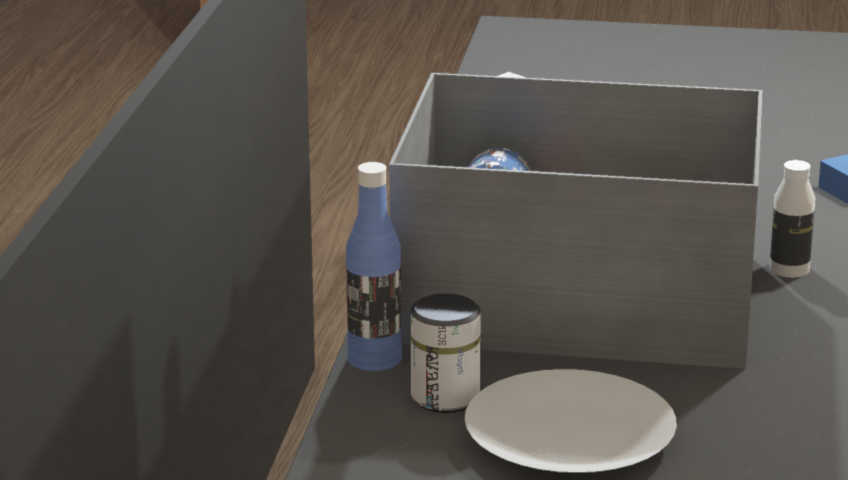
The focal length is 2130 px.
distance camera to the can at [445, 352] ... 2.24 metres
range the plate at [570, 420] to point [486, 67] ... 1.12 metres
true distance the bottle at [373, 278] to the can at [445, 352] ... 0.13 metres
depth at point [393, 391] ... 2.31 metres
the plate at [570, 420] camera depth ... 2.25 metres
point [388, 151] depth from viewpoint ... 4.79 metres
